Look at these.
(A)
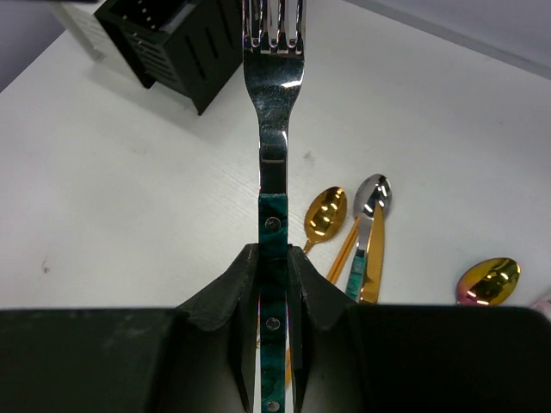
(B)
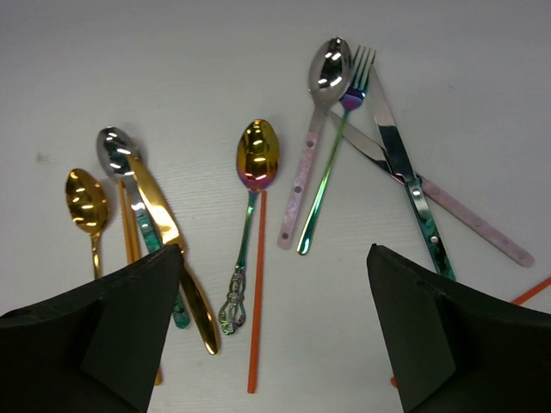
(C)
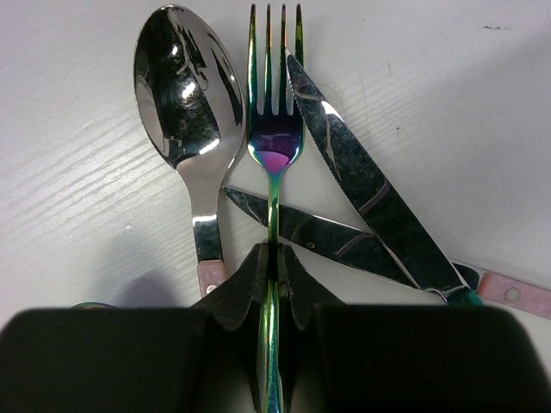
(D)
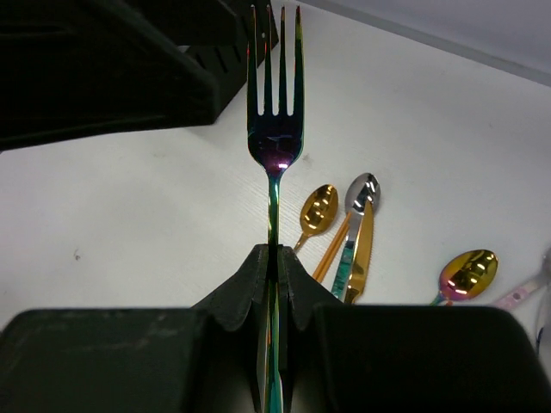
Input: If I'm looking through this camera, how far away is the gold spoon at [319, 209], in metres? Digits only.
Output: 0.411
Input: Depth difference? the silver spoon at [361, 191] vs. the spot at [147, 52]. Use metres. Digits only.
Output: 0.334
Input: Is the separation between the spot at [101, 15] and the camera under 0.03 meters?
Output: No
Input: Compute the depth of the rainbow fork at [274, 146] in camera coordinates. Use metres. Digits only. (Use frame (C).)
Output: 0.136
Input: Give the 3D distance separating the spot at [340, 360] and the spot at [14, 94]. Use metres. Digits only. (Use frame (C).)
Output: 0.171
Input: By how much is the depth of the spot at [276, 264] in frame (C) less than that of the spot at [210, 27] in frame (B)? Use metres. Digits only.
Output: 0.225
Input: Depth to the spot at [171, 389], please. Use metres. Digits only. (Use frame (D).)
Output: 0.033
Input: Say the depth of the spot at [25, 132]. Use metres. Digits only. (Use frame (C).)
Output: 0.146
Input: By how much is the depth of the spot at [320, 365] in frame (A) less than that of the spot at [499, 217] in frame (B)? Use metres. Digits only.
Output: 0.256
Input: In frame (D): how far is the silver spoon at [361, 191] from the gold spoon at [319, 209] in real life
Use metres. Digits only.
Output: 0.057
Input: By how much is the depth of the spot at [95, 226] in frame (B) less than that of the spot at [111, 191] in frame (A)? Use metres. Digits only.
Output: 0.113
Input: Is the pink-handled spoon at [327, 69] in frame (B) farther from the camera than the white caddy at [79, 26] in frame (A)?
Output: No
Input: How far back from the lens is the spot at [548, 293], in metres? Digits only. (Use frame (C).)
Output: 0.143
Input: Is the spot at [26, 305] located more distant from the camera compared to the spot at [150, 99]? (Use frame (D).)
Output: Yes
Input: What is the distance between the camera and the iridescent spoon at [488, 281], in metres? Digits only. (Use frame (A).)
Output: 0.331
